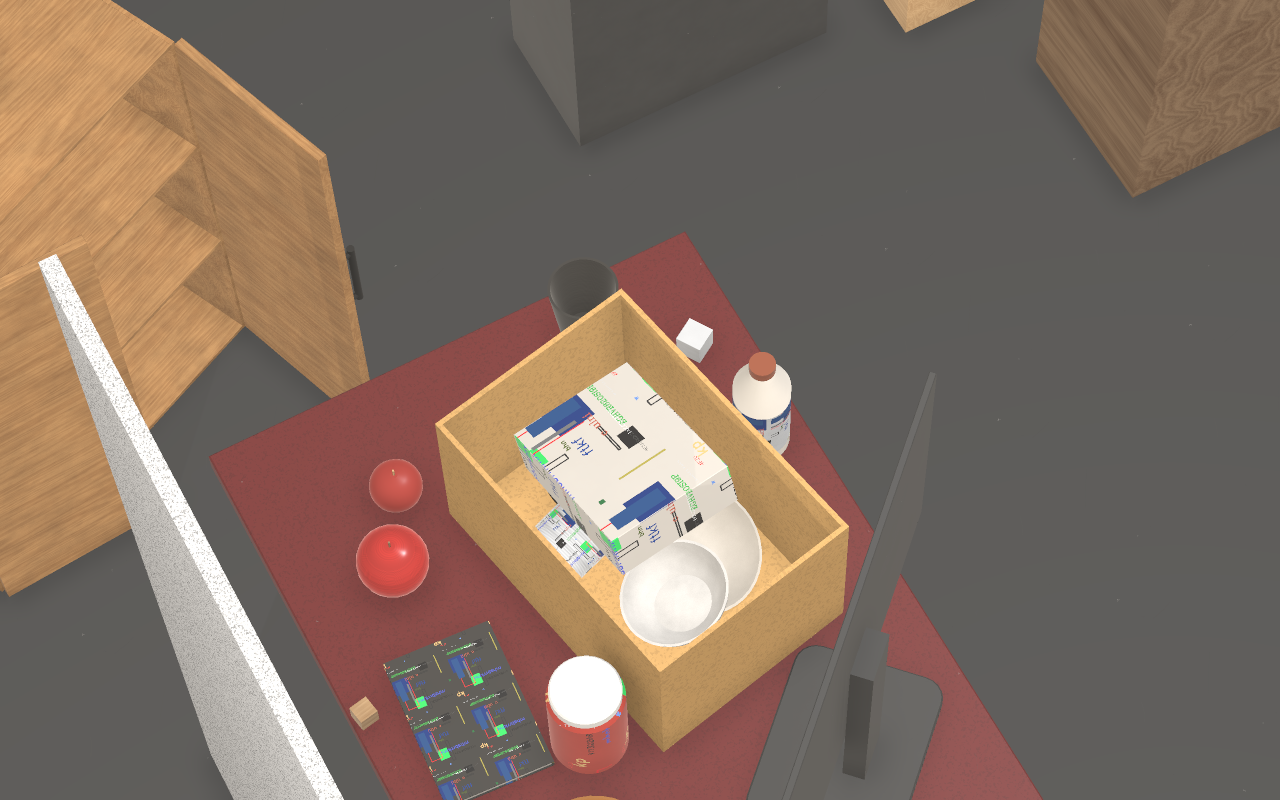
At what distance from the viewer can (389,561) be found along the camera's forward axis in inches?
150.26

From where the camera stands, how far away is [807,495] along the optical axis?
12.112 feet

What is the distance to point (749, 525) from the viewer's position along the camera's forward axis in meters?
3.84

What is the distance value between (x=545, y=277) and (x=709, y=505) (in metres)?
1.34

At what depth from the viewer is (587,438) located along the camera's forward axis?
3746 mm

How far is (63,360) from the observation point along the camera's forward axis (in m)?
4.37

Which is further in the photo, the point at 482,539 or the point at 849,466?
the point at 849,466

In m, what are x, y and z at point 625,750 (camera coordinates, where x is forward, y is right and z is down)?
(3.774, -0.016, 0.382)

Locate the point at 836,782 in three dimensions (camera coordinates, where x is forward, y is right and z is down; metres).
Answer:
(3.750, 0.213, 0.415)

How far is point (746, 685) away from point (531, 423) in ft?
1.23

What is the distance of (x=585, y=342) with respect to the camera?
3.83 m

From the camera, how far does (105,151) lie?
4536 mm

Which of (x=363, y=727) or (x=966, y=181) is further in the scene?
(x=966, y=181)

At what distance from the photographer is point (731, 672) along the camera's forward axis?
374.4cm

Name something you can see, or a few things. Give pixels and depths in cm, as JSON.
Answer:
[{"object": "box", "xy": [626, 467], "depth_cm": 370.7}, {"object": "bowl", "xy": [675, 594], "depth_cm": 376.6}]

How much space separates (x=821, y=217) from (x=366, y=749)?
1.51 m

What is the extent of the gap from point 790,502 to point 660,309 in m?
0.39

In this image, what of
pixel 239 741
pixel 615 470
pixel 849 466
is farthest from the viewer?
pixel 849 466
